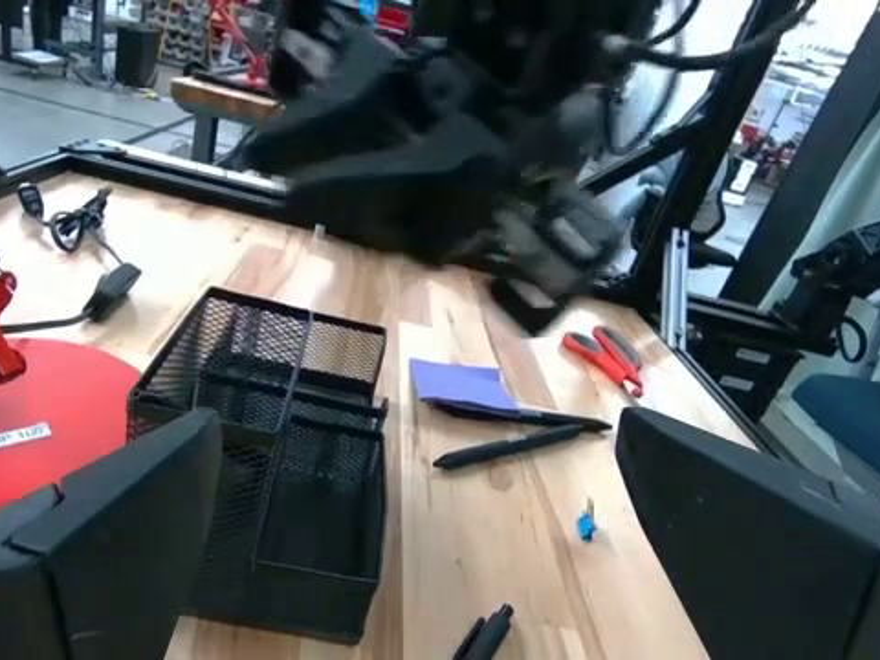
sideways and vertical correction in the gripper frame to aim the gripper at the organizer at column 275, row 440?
left 5 centimeters, down 6 centimeters
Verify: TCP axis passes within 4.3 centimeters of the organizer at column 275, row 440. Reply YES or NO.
NO
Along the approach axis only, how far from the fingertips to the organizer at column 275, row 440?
10 centimeters
